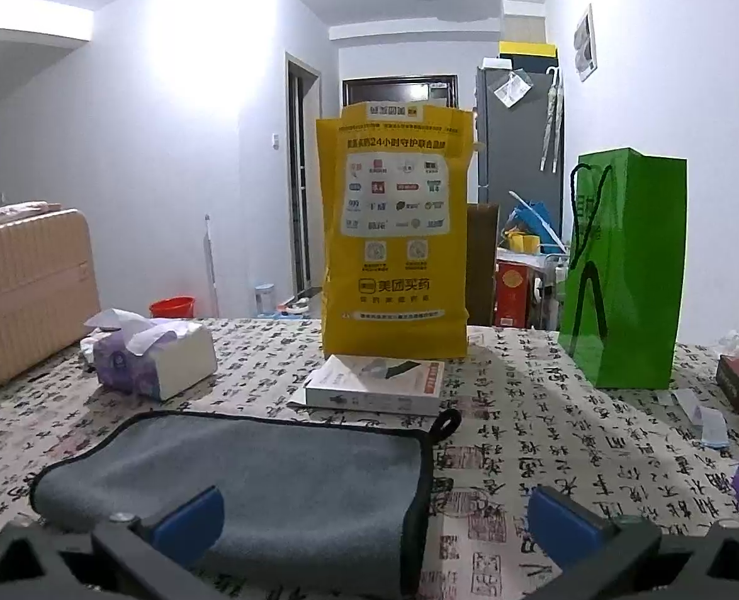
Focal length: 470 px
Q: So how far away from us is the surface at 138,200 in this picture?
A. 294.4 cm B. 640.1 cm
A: A.
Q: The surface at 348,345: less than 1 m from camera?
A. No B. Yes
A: B.
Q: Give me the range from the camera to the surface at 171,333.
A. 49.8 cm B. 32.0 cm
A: A.
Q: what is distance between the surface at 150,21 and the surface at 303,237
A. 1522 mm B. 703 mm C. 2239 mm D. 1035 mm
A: C.
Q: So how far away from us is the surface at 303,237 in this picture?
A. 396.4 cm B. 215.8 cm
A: A.
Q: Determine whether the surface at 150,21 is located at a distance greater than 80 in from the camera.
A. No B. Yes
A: B.
